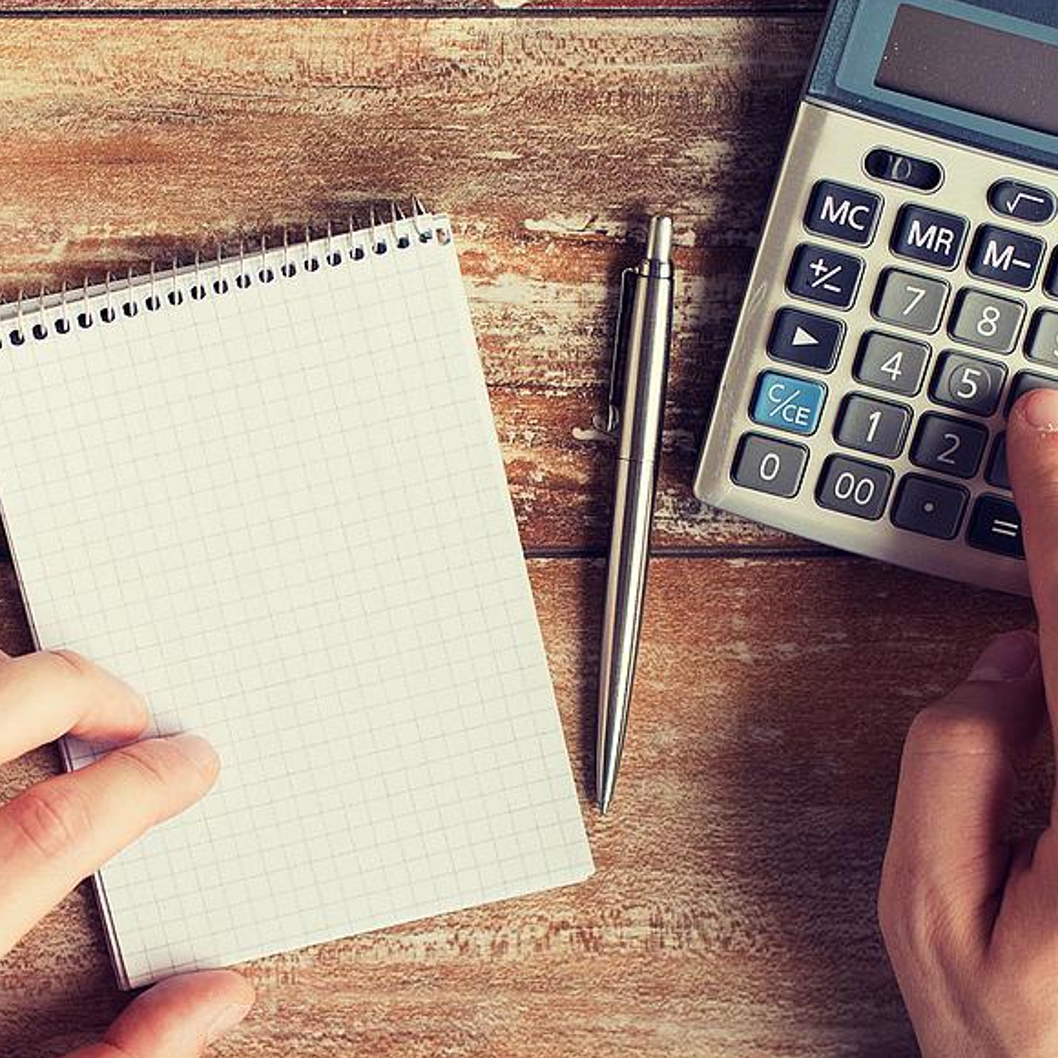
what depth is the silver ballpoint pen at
46.6 cm.

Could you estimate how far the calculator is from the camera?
45.1 cm.

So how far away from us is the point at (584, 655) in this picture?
48.0 cm.

